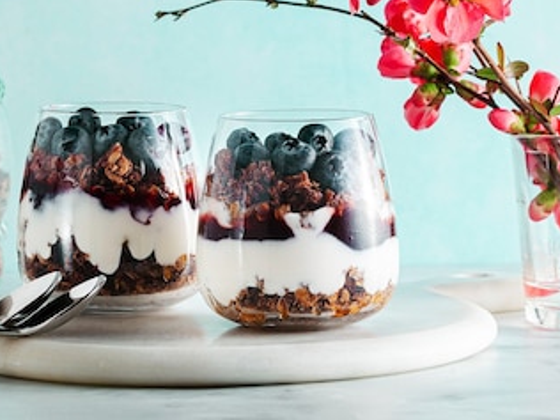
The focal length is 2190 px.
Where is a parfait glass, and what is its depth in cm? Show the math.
Position in the image: (296, 220)
Edge pixels: (295, 110), (296, 326)
Size in the image = √((296 - 295)² + (326 - 110)²) = 216 px
Physical size ≈ 9.8 cm
Distance from the camera = focal length × physical size / size in the image = 2190 × 9.8 / 216 = 99.4 cm
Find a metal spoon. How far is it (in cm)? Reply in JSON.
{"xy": [4, 328], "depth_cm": 99.5}
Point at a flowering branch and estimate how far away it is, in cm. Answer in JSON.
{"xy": [459, 23], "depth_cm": 100.6}
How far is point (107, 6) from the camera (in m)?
1.32
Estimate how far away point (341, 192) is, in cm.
99.4
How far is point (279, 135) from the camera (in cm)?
99.6
